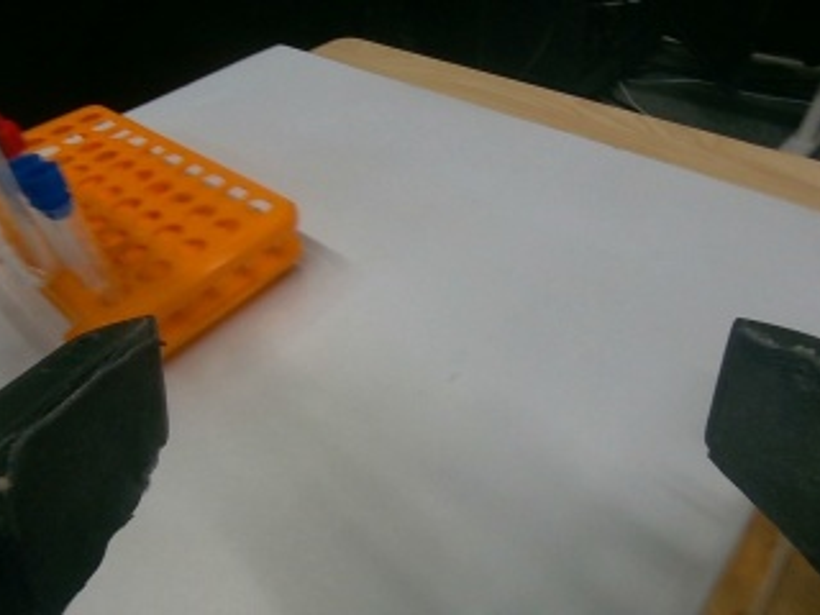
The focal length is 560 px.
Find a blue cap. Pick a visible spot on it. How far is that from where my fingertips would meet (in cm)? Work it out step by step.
Where the fingertips would meet: pixel (422, 339), depth ~ 11.2 cm
Blue cap: pixel (37, 172), depth ~ 22.4 cm
Forward = object depth - fingertip depth = 22.4 - 11.2 = 11.2 cm
Right of the fingertips ~ -14.7 cm
Down from the fingertips ~ -6.1 cm
Total distance = sqrt(forward**2 + right**2 + down**2) = sqrt(11.2**2 + (-14.7)**2 + (-6.1)**2) = 19.5 cm
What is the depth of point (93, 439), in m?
0.067
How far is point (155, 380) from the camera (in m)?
0.079
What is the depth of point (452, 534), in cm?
22.0
